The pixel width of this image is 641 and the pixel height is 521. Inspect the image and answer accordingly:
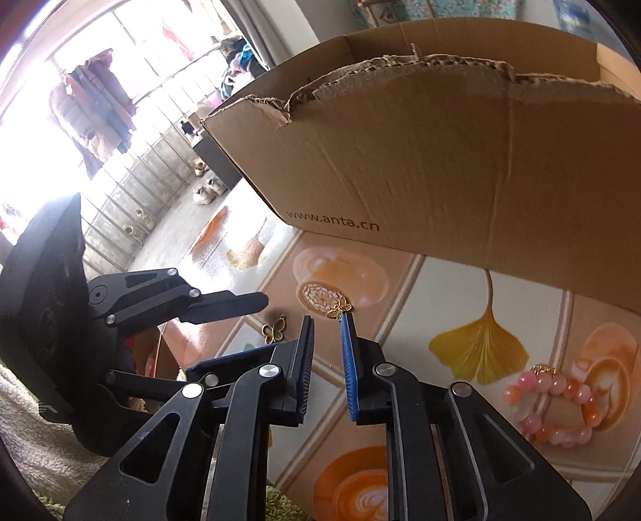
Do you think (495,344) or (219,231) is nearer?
(495,344)

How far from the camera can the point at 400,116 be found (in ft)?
0.215

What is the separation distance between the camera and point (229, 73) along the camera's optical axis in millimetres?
1320

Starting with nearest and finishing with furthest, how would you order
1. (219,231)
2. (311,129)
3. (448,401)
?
(448,401) < (311,129) < (219,231)

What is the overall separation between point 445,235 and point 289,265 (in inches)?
4.42

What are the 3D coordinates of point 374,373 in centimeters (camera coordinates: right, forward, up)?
(1.7, 8.1, -4.0)

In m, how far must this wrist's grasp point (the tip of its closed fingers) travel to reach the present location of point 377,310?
0.028

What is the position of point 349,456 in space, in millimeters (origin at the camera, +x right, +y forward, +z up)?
(10, 93, -96)

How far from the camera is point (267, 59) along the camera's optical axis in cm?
111.7

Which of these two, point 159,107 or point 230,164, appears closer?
point 230,164

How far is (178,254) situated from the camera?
4.237ft

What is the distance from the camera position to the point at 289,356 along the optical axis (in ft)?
0.296

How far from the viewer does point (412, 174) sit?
0.086 meters

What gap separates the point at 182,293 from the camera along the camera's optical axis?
0.437 feet

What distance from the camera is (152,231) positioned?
1782 mm

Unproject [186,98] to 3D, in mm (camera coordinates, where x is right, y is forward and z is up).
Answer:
(-1271, 1557, 1463)

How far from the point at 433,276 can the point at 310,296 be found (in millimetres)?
77

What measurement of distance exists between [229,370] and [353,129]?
12.8cm

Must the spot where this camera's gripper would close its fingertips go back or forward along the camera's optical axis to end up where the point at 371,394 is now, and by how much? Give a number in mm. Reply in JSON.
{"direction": "back", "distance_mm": 55}

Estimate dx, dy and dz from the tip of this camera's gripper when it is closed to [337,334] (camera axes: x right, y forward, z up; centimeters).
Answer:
(0.4, 0.6, -0.4)

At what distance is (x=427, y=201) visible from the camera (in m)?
0.096

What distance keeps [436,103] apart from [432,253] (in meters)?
0.090

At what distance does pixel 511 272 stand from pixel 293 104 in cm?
12.9

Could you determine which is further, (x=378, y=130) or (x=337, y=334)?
(x=337, y=334)

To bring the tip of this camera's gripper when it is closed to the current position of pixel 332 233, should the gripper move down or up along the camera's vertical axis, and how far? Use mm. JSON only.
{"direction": "up", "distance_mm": 56}

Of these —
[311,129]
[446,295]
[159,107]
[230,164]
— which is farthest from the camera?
[159,107]

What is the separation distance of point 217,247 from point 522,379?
0.270 metres
